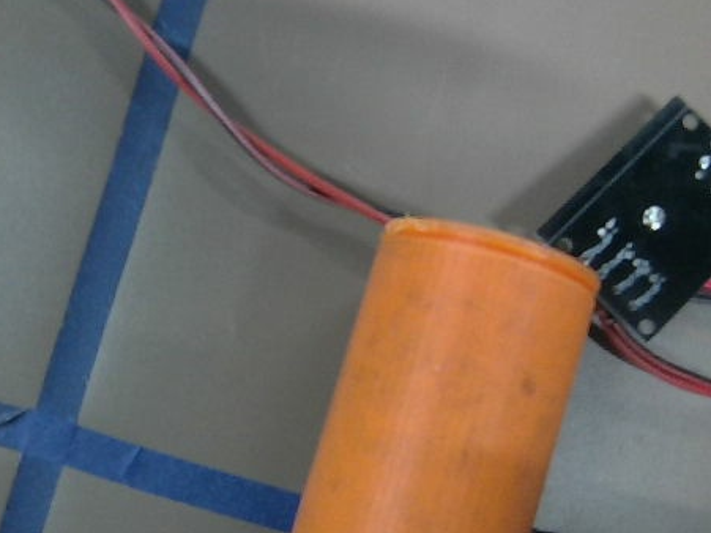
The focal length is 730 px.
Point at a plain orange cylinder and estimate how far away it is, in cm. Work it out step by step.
Location: (448, 406)
Edge pixels: (327, 420), (542, 481)
Size in the image = √((542 - 327)² + (481 - 420)²) = 223 px
Physical size ≈ 4.3 cm
Distance = focal length · physical size / size in the image = 730 · 4.3 / 223 = 14.1 cm
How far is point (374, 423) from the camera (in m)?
0.138
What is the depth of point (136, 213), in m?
0.180
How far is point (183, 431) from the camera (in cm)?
18.2
